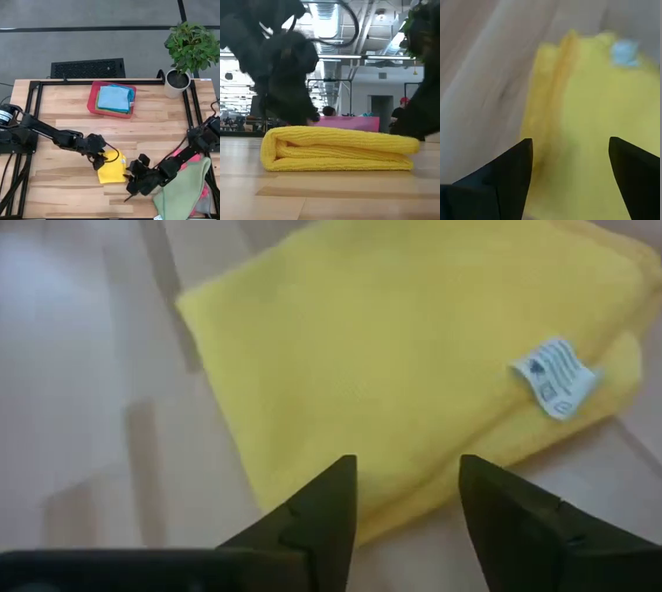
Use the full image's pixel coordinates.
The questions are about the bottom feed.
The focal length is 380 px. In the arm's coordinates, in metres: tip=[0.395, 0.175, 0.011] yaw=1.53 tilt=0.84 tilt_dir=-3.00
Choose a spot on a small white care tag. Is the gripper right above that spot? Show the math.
Small white care tag: pixel (556, 375)
Where the gripper would land: (412, 475)
Offset right in the picture ≈ 0.047 m
Offset up in the picture ≈ 0.030 m
Picture right, in the arm's axes = (cos(yaw), sin(yaw)) = (cos(1.53), sin(1.53)) = (0.041, 0.999)
Picture up, in the arm's axes = (-sin(yaw), cos(yaw)) = (-0.999, 0.041)
Move = offset right · picture right + offset up · picture up = 0.047 · (0.041, 0.999) + 0.030 · (-0.999, 0.041) = (-0.028, 0.048) m
New position = tip + move = (0.395, 0.175) + (-0.028, 0.048) = (0.367, 0.223) m
Distance to move = √((-0.028)² + 0.048²) = 0.056 m
Lined up (within 0.02 m)? 0.056 ≥ 0.02, so no
